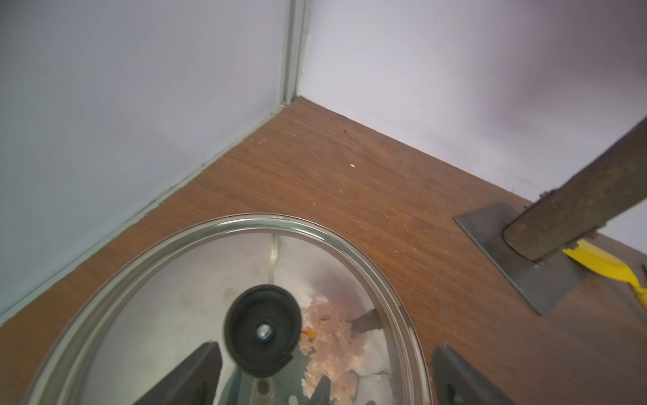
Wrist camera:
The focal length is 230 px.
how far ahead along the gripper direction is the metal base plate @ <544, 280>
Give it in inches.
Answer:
approx. 7.4 in
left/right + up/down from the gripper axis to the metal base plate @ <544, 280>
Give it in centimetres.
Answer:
right 32.1 cm; down 14.1 cm
